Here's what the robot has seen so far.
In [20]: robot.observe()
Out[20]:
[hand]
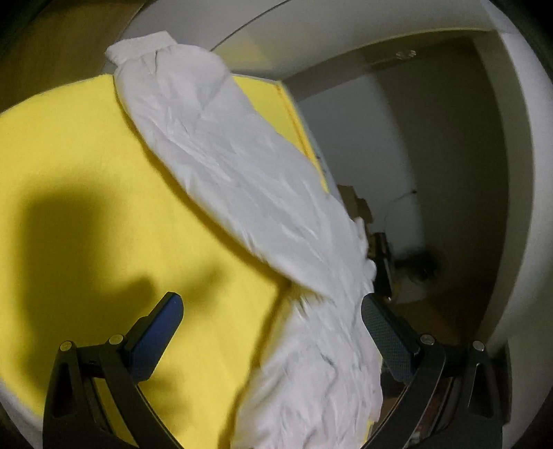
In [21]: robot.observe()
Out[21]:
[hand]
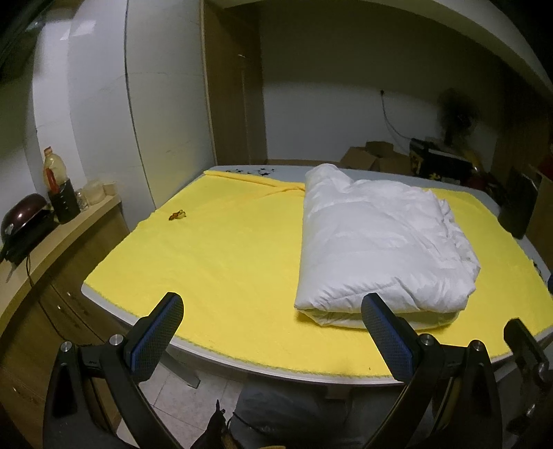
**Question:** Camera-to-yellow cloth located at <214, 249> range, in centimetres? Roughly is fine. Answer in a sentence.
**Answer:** The camera's distance to the yellow cloth located at <214, 249> comes out to 45 cm.

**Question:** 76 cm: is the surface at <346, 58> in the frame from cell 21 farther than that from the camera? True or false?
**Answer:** True.

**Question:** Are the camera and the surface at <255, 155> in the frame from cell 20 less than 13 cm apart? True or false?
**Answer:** False.

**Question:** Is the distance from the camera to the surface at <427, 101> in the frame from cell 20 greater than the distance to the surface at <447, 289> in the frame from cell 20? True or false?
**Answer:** False.

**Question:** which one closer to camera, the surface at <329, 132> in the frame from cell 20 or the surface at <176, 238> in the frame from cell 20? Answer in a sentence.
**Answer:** Out of the surface at <329, 132> in the frame from cell 20 and the surface at <176, 238> in the frame from cell 20, closest to the camera is the surface at <176, 238> in the frame from cell 20.

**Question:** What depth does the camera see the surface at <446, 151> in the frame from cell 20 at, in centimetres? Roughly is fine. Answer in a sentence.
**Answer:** Relative to the camera, the surface at <446, 151> in the frame from cell 20 sits at a depth of 128 cm.

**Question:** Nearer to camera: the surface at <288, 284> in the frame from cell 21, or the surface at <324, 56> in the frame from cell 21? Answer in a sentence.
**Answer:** Out of the surface at <288, 284> in the frame from cell 21 and the surface at <324, 56> in the frame from cell 21, closest to the camera is the surface at <288, 284> in the frame from cell 21.

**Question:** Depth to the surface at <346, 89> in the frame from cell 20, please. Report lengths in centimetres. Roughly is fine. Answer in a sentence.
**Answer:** By my estimate, the surface at <346, 89> in the frame from cell 20 is 135 cm from the camera.

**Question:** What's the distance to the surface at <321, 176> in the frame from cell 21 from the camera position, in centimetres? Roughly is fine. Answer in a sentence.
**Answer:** The surface at <321, 176> in the frame from cell 21 has a depth from the camera of 48 cm.

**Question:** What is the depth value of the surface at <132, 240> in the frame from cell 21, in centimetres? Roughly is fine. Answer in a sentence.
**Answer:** The photo places the surface at <132, 240> in the frame from cell 21 at a depth of 49 cm.

